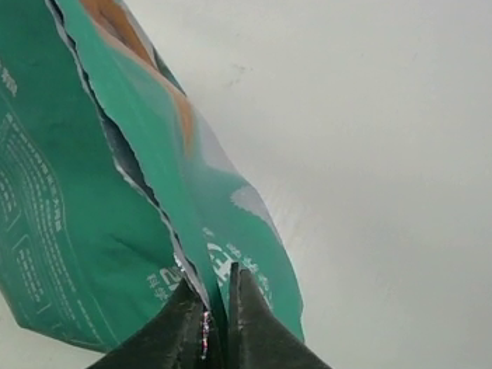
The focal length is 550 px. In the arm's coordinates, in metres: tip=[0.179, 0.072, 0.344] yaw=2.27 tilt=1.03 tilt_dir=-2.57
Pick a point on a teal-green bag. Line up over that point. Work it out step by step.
Teal-green bag: at (98, 191)
Where the gripper would land: (158, 289)
Offset right in the image ≈ -0.036 m
Offset up in the image ≈ 0.030 m
Image right, in the arm's axes = (cos(yaw), sin(yaw)) = (cos(2.27), sin(2.27)) = (-0.644, 0.765)
Image up, in the arm's axes = (-sin(yaw), cos(yaw)) = (-0.765, -0.644)
Move = offset right × image right + offset up × image up = -0.036 × (-0.644, 0.765) + 0.030 × (-0.765, -0.644) = (0.000, -0.047) m
Target = tip + move = (0.179, 0.072) + (0.000, -0.047) = (0.179, 0.025) m
Distance to move = √(0.000² + (-0.047)²) = 0.047 m
Lined up before moving (within 0.02 m)? 0.047 ≥ 0.02, so no
